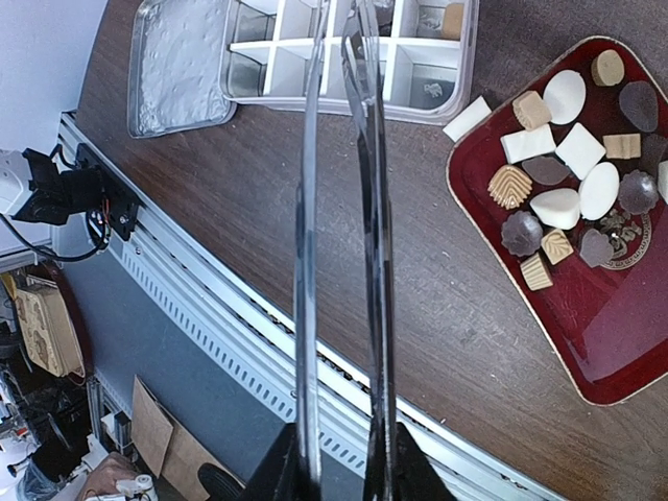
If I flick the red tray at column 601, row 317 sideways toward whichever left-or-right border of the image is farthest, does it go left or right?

left

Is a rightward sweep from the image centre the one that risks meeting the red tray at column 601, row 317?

yes

